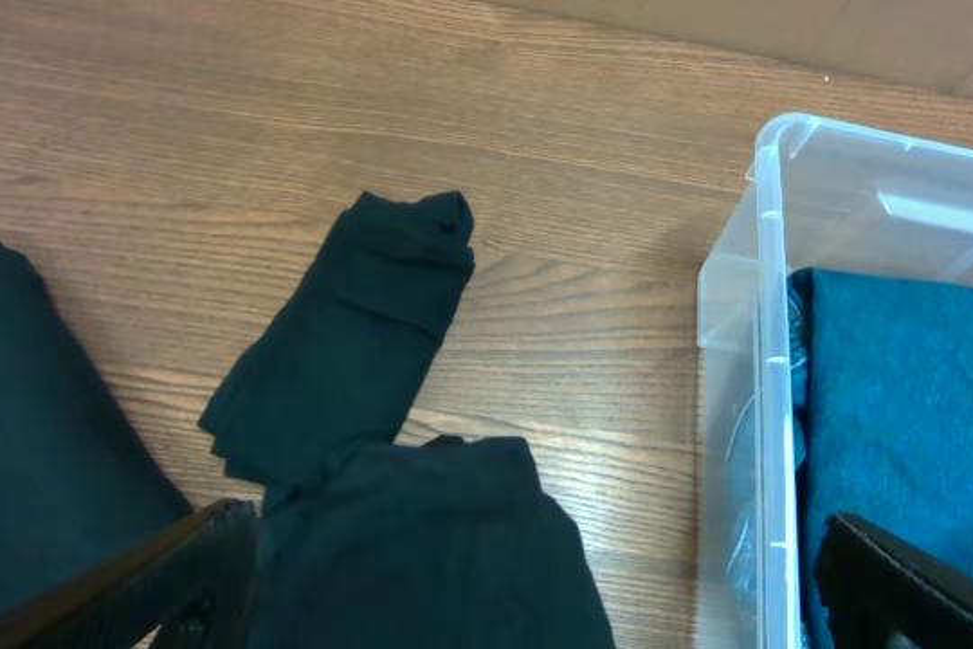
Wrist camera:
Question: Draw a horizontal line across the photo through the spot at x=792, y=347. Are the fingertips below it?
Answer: Yes.

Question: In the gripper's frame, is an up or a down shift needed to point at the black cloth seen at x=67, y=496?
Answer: Down.

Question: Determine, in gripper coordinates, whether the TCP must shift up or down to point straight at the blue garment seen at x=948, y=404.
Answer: Down.

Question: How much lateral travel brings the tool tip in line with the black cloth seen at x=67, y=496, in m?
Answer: Left: 0.227 meters.

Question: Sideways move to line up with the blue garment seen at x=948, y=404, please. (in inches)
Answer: Right: 9.6 inches.

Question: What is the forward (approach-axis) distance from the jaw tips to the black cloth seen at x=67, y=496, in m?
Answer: Roughly 0.144 meters.

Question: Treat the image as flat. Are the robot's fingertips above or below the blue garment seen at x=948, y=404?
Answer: Below.

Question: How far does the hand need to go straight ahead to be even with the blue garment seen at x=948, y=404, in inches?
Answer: Roughly 8.5 inches.

